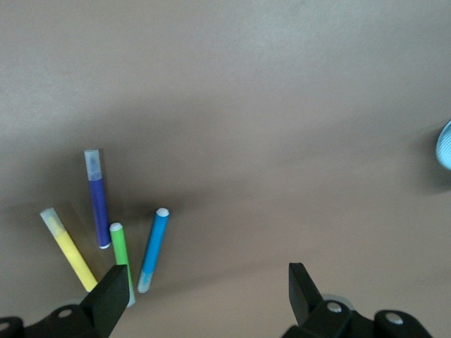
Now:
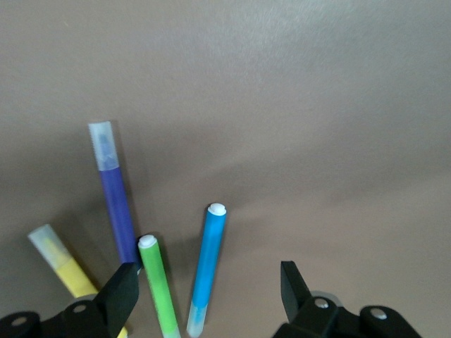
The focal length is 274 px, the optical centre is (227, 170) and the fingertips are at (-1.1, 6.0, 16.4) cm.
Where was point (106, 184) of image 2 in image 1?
[91, 189]
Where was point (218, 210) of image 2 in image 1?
[163, 212]
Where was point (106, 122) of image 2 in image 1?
[96, 150]
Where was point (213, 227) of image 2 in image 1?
[158, 227]
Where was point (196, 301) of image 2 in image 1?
[144, 269]
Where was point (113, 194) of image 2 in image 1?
[96, 195]
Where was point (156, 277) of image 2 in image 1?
[119, 249]
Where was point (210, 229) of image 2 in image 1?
[156, 228]
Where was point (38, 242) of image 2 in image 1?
[45, 218]
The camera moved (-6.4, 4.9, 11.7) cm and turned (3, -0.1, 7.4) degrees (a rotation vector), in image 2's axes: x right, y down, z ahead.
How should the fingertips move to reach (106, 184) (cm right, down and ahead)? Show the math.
Match in image 1: (91, 189)
Lens distortion: small
With the camera's turn undone = (91, 189) rotated by (-3, 0.1, -7.4) degrees = (95, 221)
Parallax in y = 221 - 184 = 37 px
Pixels from centre = 221 - 170 = 51 px
Depth = (focal length * move down - pixels from centre * move ahead) / parallax = (274 * 4.9 - 51 * 11.7) / 37 = (1342.6 - 596.7) / 37 = 745.9 / 37 = 20.2 cm
Right of the camera = (x - centre x) * depth / focal length = (106 - 227) * 20.2 / 274 = -8.9 cm
Down from the camera = (y - centre y) * depth / focal length = (184 - 170) * 20.2 / 274 = 1.0 cm
From the fingertips = (right, down, depth) - fingertips = (-8.9, 1.0, 20.2) - (-1.1, 6.0, 16.4) = (-7.8, -5.0, 3.8) cm
Is that point where the fingertips would close? no
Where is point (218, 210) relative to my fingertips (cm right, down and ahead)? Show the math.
Match in image 1: (163, 212)
Lens distortion: small
With the camera's turn undone = (163, 212) rotated by (-3, 0.1, -7.4) degrees = (170, 235)
Parallax in x = 170 - 218 = -48 px
Pixels from centre = 170 - 227 = -57 px
Depth = (focal length * move right - pixels from centre * move ahead) / parallax = (274 * (-6.4) - (-57) * 11.7) / (-48) = (-1753.6 - (-666.9)) / (-48) = -1086.7 / (-48) = 22.6 cm
Right of the camera = (x - centre x) * depth / focal length = (218 - 227) * 22.6 / 274 = -0.7 cm
Down from the camera = (y - centre y) * depth / focal length = (210 - 170) * 22.6 / 274 = 3.3 cm
From the fingertips = (right, down, depth) - fingertips = (-0.7, 3.3, 22.6) - (-1.1, 6.0, 16.4) = (0.4, -2.7, 6.2) cm
Is that point where the fingertips would close? no
